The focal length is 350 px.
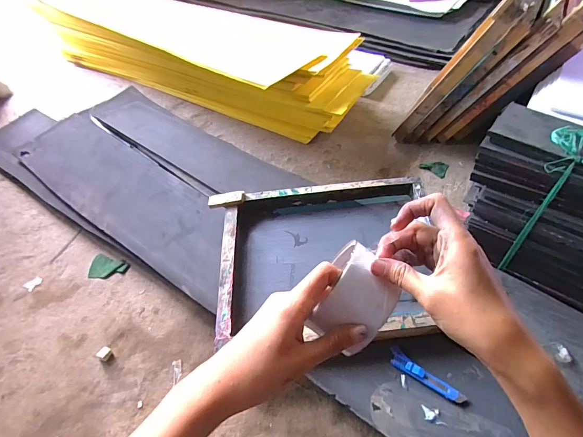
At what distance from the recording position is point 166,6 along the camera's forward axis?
1.62m

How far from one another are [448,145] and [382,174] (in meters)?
0.28

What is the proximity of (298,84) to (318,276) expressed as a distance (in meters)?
0.90

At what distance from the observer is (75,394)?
2.287ft

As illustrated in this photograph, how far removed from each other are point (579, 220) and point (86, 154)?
1.27m

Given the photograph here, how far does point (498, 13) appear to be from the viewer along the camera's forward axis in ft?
2.58

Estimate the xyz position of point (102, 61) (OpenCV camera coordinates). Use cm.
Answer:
(-81.1, -68.6, 160.4)

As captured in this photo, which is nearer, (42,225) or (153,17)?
(42,225)

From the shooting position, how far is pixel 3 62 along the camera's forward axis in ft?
5.62

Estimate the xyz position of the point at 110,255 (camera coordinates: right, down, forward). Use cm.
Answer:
(-44.6, 9.2, 91.9)

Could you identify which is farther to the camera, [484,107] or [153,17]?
[153,17]

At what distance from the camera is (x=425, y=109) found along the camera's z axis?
3.460 feet

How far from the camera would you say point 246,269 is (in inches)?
31.53

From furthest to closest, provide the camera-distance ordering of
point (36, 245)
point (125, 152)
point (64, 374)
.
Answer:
1. point (125, 152)
2. point (36, 245)
3. point (64, 374)

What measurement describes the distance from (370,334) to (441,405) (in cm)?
44.7

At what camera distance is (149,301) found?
82.5cm

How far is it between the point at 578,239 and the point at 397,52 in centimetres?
131.8

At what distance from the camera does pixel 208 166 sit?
104.1 centimetres

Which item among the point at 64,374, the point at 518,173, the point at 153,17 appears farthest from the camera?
the point at 153,17

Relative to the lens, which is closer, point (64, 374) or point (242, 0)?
point (64, 374)

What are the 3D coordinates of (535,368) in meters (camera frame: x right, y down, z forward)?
(0.143, 0.088, 0.189)

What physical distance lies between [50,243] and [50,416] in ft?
1.47

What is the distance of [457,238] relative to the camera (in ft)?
0.73
